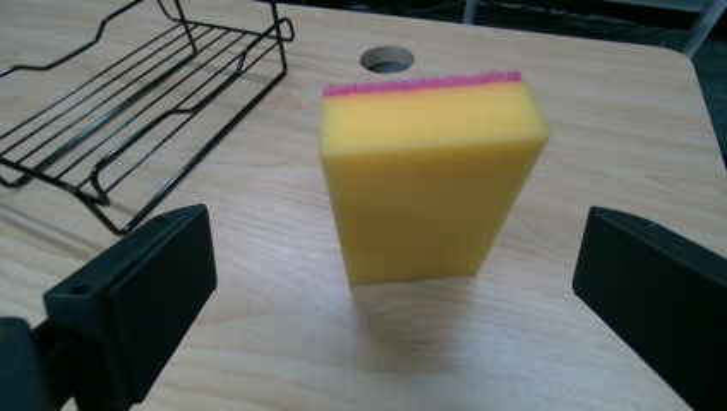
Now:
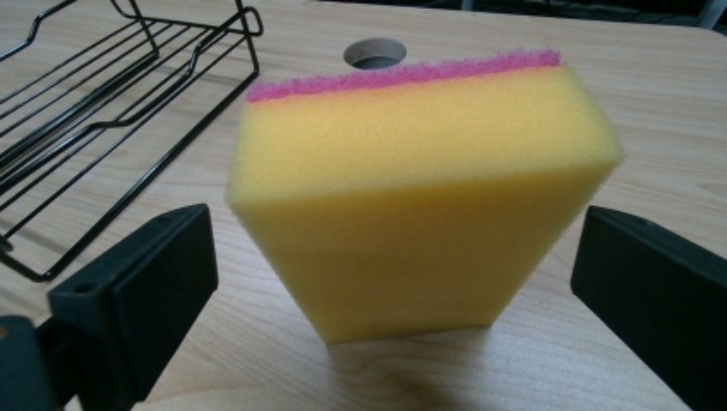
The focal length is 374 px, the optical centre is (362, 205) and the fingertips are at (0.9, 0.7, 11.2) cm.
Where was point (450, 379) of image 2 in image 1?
[444, 311]
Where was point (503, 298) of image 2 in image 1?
[485, 245]
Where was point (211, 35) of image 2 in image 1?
[255, 41]
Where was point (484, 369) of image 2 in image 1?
[470, 304]
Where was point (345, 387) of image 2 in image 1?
[364, 315]
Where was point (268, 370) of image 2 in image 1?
[304, 303]
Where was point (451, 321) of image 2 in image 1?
[447, 266]
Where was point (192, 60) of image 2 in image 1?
[239, 61]
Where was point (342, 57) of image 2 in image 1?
[358, 61]
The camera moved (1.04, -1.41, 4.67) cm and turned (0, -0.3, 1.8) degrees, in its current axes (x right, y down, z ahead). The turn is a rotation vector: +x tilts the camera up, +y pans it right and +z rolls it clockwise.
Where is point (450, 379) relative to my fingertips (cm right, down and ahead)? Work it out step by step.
Same point in image 1: (444, 311)
Lens distortion: small
Without the rotation = (444, 311) rotated by (0, 0.3, -1.8) degrees = (449, 308)
Parallax in y = 308 − 379 = -71 px
Pixels from centre = 308 − 205 = 103 px
Depth = (focal length × move down − pixels from centre × move ahead) / parallax = (374 × (-1.41) − 103 × 4.67) / (-71) = (-527.34 − 481.01) / (-71) = -1008.35 / (-71) = 14.2 cm
Right of the camera = (x − centre x) × depth / focal length = (450 − 362) × 14.2 / 374 = 3.3 cm
Down from the camera = (y − centre y) × depth / focal length = (379 − 205) × 14.2 / 374 = 6.6 cm
Offset = (right, down, depth) − fingertips = (3.3, 6.6, 14.2) − (0.9, 0.7, 11.2) = (2.4, 5.9, 3.0) cm
Would closing now pinch that exact spot? no
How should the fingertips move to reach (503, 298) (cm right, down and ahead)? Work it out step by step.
Same point in image 1: (485, 245)
Lens distortion: small
Without the rotation = (485, 245) rotated by (0, 0.3, -1.8) degrees = (488, 241)
Parallax in y = 241 − 298 = -57 px
Pixels from centre = 241 − 205 = 36 px
Depth = (focal length × move down − pixels from centre × move ahead) / parallax = (374 × (-1.41) − 36 × 4.67) / (-57) = (-527.34 − 168.12) / (-57) = -695.46 / (-57) = 12.2 cm
Right of the camera = (x − centre x) × depth / focal length = (503 − 362) × 12.2 / 374 = 4.6 cm
Down from the camera = (y − centre y) × depth / focal length = (298 − 205) × 12.2 / 374 = 3.0 cm
Offset = (right, down, depth) − fingertips = (4.6, 3.0, 12.2) − (0.9, 0.7, 11.2) = (3.7, 2.3, 1.0) cm
Would closing now pinch that exact spot? no
